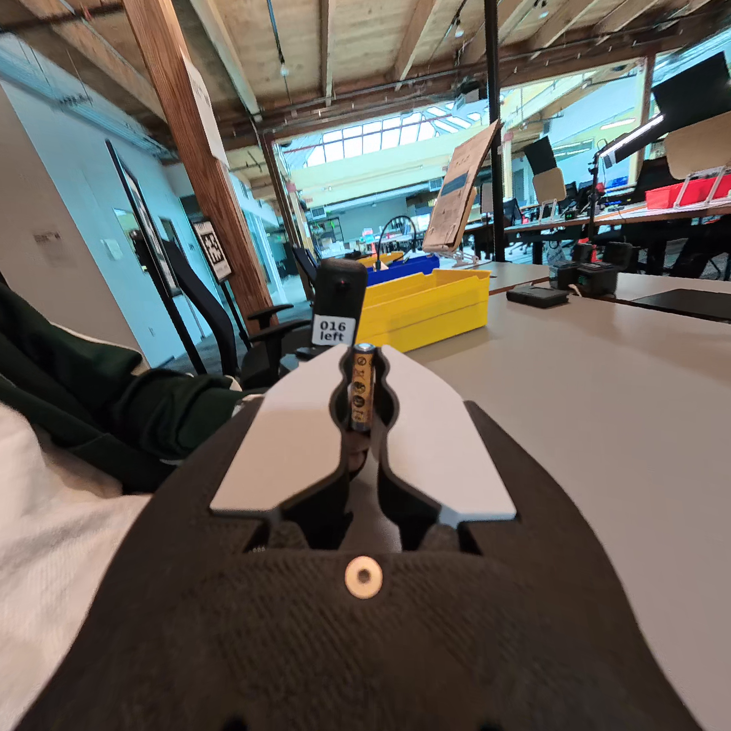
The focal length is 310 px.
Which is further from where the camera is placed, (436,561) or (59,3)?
(59,3)

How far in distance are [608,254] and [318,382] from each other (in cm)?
77.3

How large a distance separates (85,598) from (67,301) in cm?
452.0

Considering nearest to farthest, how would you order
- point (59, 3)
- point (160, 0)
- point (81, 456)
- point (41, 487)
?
point (41, 487), point (81, 456), point (160, 0), point (59, 3)

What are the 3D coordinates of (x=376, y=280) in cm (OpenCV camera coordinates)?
(3.4, -25.8, 92.7)

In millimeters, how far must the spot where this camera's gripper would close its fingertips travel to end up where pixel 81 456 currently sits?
326

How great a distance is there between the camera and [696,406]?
0.282 metres

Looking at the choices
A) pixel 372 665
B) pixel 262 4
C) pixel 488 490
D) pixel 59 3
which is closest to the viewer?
pixel 372 665

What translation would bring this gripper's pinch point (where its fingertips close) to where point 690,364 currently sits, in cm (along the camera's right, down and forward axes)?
(36.5, 0.6, 19.8)

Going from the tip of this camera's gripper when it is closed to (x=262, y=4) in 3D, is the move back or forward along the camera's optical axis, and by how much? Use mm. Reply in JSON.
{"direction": "forward", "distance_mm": 3167}

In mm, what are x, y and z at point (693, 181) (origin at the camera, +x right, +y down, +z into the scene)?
(1674, -941, 1567)

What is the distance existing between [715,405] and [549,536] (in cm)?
35.5

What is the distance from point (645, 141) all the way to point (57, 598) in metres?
2.632

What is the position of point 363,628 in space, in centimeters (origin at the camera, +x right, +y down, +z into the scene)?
(0.0, 3.8, 4.5)

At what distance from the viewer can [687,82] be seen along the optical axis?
1300mm

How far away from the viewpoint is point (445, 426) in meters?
0.087

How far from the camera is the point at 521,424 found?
1.024ft

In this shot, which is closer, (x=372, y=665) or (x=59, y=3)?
(x=372, y=665)

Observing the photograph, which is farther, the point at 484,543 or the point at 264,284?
the point at 264,284

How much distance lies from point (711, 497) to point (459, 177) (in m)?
1.369

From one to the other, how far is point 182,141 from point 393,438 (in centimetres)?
209.3

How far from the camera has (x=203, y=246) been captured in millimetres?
1503

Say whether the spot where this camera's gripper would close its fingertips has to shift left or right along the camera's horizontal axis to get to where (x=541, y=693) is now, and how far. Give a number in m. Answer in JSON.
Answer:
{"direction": "right", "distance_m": 0.023}

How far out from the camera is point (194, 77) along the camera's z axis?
1.528 m

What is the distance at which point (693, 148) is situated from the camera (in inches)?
56.44

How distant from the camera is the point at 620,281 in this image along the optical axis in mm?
673

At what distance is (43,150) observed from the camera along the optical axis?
9.883ft
